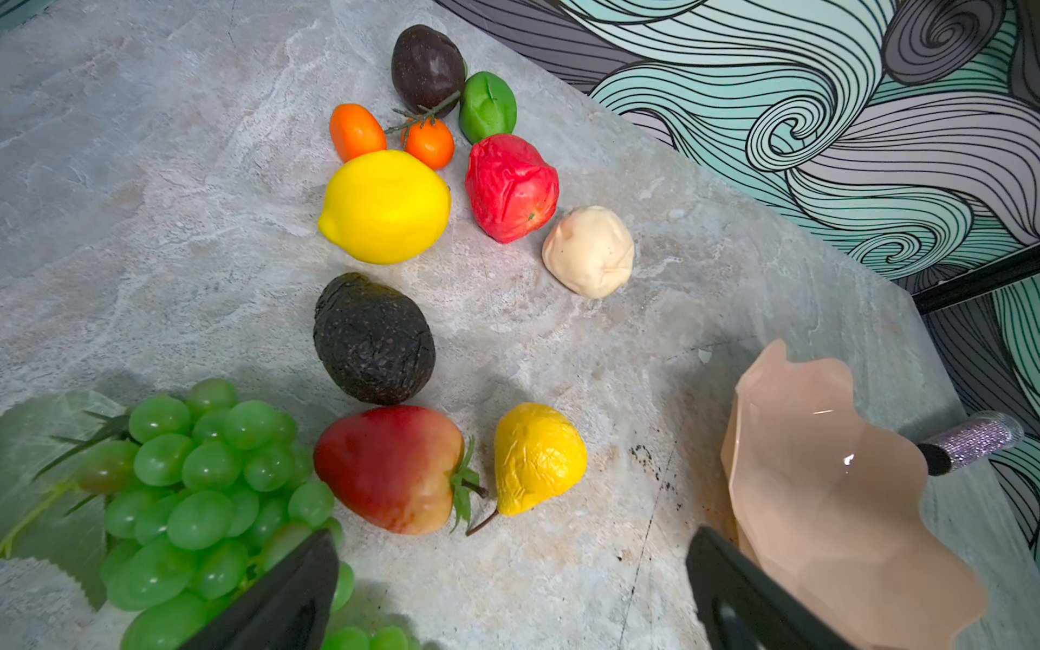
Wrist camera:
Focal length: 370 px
Operator: If the wrist camera were aimed at the red apple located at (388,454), which way should it pan to aim at the beige ball, left or right?
Robot: Right
Operator: Applying a synthetic depth-of-field filter focused right near the lens, which would lose more detail, the beige ball or the red apple?
Robot: The beige ball
Operator: Shove the red apple away from the beige ball: does it go left or right in this picture?
Robot: Left
Operator: If the image were displayed upside down on a monitor, which of the beige ball or the red apple would a viewer see further up the screen?
Robot: The red apple
Operator: Making a collage where they overlap and the real depth order is kept, which of the red apple or the beige ball goes in front?
Robot: The red apple
